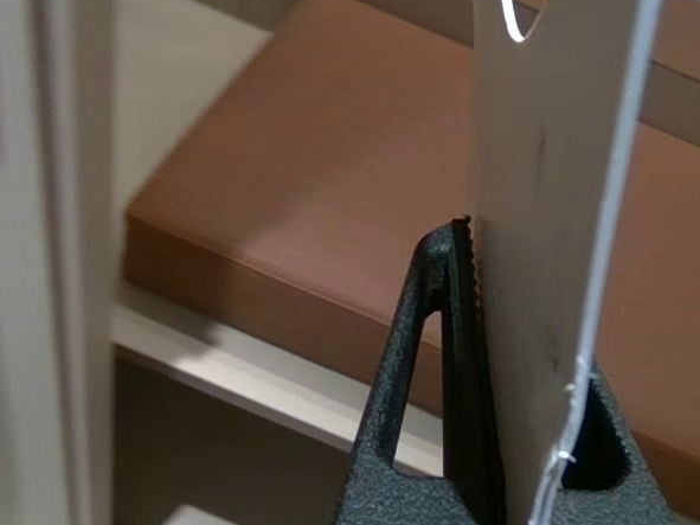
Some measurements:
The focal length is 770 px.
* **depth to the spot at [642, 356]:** 24.8 in
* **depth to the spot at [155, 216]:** 24.3 in
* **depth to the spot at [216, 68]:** 35.9 in
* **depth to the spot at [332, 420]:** 25.1 in
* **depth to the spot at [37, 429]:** 22.4 in
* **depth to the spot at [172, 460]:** 37.3 in
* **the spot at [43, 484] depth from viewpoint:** 24.9 in
